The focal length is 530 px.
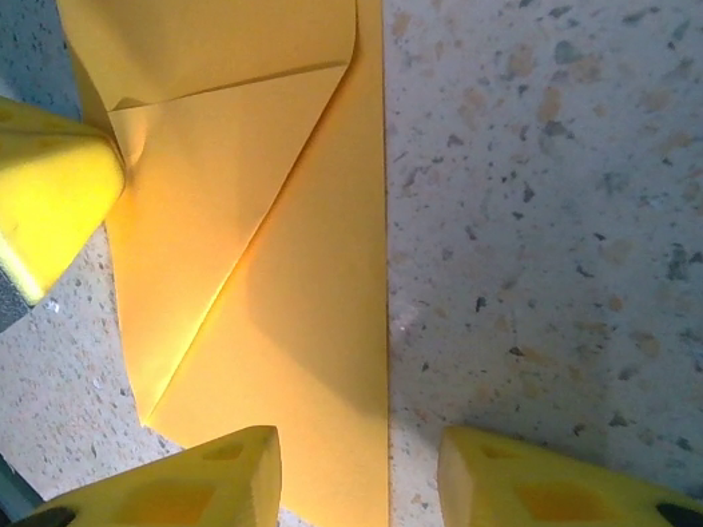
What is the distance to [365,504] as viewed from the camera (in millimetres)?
111

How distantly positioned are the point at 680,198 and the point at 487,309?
0.101 ft

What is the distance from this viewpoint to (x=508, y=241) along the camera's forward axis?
3.04 inches

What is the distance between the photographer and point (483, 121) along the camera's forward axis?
0.07 meters

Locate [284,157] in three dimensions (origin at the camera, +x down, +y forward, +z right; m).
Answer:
(-0.021, 0.101, -0.013)

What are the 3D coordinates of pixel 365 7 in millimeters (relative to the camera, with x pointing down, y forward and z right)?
(-41, 82, 2)

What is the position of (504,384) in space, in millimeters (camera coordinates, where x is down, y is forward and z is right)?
(19, 83, 24)

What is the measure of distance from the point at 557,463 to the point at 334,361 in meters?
0.05

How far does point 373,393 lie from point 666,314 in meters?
0.05

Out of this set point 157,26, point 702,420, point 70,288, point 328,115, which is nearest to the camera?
point 702,420

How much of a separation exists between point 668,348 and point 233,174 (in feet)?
0.28

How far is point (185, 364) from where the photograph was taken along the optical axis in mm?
142

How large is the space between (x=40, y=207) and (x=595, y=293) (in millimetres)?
112

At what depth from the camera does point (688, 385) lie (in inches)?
2.62

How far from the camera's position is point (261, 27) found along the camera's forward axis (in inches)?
3.81

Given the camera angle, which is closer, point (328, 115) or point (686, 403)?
point (686, 403)

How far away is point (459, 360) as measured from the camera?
0.09 metres

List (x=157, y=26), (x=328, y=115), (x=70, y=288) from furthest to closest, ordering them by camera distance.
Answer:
(x=70, y=288), (x=157, y=26), (x=328, y=115)

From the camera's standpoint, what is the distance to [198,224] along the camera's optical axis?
0.403 feet

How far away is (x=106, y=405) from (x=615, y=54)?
18.7cm

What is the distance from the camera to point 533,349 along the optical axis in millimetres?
79

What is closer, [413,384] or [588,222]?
[588,222]

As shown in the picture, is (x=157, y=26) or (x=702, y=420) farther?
(x=157, y=26)
